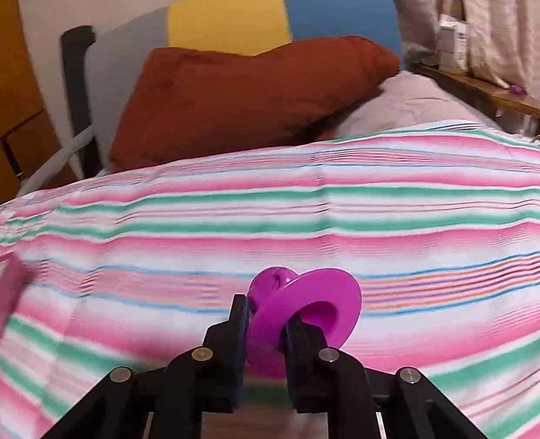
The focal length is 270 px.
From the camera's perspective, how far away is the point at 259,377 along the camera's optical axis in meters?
0.129

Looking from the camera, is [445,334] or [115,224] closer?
[445,334]

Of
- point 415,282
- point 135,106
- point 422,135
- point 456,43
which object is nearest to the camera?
point 415,282

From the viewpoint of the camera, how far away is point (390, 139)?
0.322 meters

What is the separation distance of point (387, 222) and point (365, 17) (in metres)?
0.801

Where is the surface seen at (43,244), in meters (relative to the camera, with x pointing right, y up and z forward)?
(-0.275, -0.027, 0.237)

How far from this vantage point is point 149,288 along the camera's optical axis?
18.2 cm

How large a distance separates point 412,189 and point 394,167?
0.043 meters

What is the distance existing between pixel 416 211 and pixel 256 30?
2.447 feet

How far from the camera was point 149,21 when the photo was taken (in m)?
0.655

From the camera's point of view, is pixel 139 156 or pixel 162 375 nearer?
pixel 162 375

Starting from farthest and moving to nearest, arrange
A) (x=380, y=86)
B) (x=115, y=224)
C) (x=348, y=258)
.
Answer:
(x=380, y=86) > (x=115, y=224) > (x=348, y=258)

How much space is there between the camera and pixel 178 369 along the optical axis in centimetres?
6.7

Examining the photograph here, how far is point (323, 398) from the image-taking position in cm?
6.2

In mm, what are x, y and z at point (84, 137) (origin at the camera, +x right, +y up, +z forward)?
(-677, 310, 776)

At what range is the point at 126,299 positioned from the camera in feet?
0.571

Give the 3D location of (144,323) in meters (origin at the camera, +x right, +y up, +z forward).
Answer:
(-0.086, -0.071, 0.159)

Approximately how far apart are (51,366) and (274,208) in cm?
24.2

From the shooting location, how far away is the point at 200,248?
21.2 cm

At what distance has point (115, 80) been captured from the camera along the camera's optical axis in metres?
0.738

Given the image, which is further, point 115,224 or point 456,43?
point 456,43

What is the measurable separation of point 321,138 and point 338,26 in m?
0.502

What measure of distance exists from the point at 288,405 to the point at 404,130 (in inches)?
15.67
